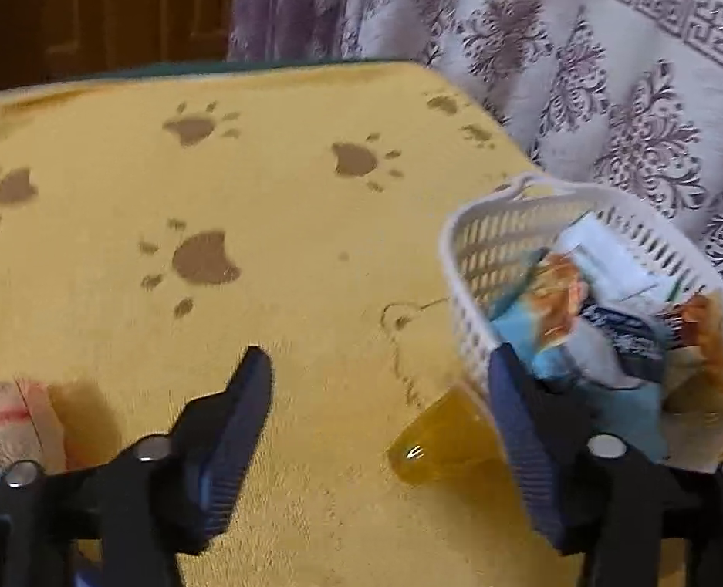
Point [565, 124] is how far from the camera? (in cm) Roughly is fine.
Around 42 cm.
Is the gap between the camera and point [207, 0] smaller than 63 cm? (yes/no)
No
Does point [555, 113] appear deeper in the image than point [620, 497]? (yes/no)
Yes
